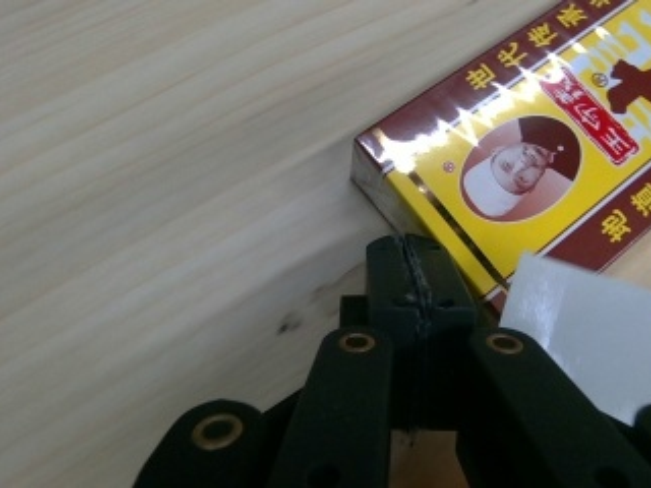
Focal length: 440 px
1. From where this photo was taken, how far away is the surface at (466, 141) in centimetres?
Approx. 11.4 cm
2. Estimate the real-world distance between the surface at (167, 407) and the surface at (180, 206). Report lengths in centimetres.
Approx. 5.3 cm
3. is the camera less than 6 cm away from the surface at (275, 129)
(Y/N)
N
